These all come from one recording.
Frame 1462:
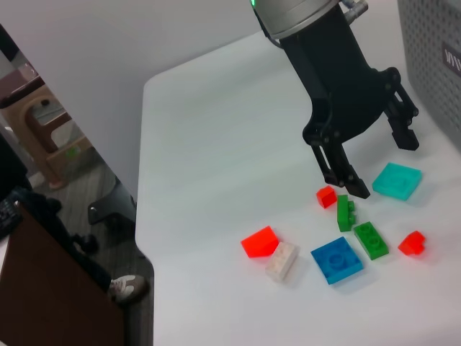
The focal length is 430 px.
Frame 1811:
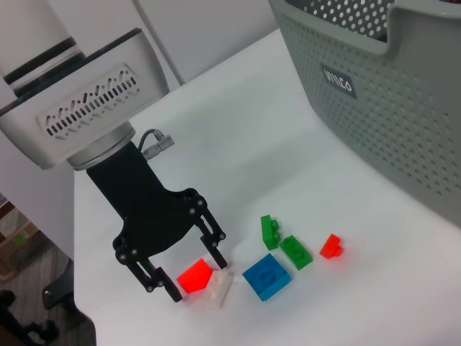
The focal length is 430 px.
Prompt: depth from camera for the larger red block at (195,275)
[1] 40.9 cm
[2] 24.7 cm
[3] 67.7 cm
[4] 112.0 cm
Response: 1

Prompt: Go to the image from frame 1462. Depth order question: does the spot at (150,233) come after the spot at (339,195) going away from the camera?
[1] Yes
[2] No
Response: 1

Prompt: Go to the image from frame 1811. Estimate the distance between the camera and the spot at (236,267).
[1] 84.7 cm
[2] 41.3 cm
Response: 2

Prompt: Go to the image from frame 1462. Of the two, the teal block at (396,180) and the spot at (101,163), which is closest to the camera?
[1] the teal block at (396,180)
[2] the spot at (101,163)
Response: 1

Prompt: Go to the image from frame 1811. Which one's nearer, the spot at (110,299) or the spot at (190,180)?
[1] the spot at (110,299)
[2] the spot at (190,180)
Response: 1

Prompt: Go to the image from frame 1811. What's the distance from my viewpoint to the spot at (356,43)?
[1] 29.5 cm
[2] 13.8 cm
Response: 1

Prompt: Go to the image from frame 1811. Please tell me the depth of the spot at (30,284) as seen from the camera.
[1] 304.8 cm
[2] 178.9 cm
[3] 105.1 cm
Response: 2

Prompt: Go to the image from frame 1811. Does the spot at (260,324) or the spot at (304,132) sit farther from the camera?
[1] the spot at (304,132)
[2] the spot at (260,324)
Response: 1

